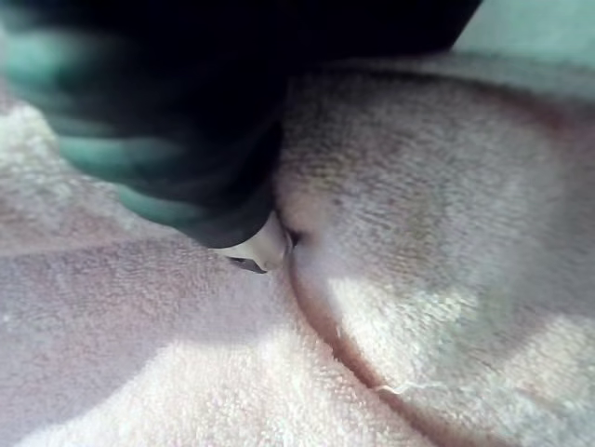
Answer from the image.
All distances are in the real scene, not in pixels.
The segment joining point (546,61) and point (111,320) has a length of 19.3 cm.
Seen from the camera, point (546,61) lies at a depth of 9.9 cm.
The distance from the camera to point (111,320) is 11.4 cm.
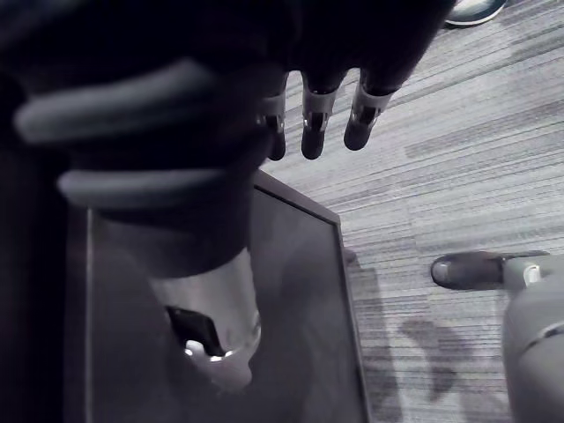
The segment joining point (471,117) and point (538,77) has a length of 12.9 cm.
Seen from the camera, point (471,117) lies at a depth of 53.9 cm.
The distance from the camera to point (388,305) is 55.1 cm.
